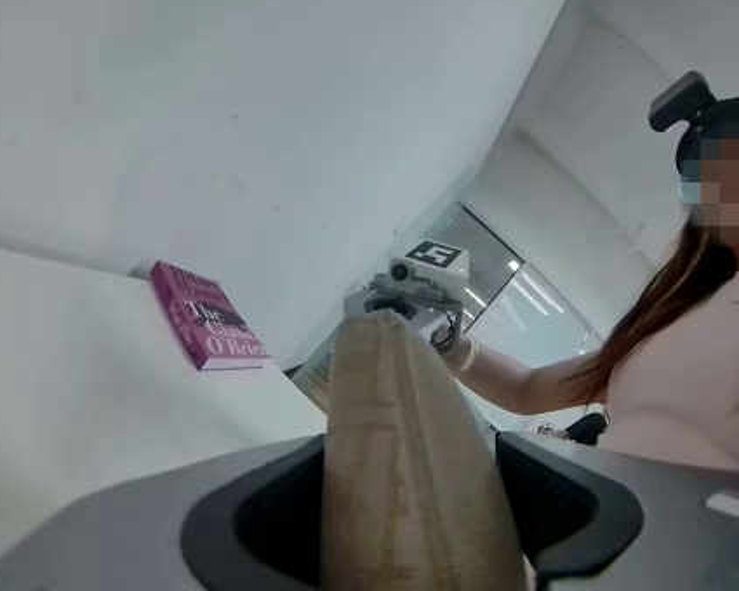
1. I'd like the distance from the camera to pixel (272,233). Measure in inches. Roughly is fine.
around 28 inches
2. I'd like the distance from the camera to pixel (310,381). Measure in inches. Roughly is fine.
around 92 inches
3. I'd like the distance from the camera to pixel (219,94). Measure in inches. Roughly is fine.
around 13 inches
4. I'd like the distance from the camera to pixel (494,487). Measure in inches. Roughly is fine.
around 3 inches
5. I'd like the distance from the camera to pixel (206,510). Measure in inches. Roughly is fine.
around 2 inches
6. I'd like the distance from the camera to pixel (637,277). Measure in inches. Roughly is fine.
around 82 inches
7. Estimate the true distance between pixel (637,277) and pixel (206,510). Measure in inches. Roughly is fine.
around 147 inches
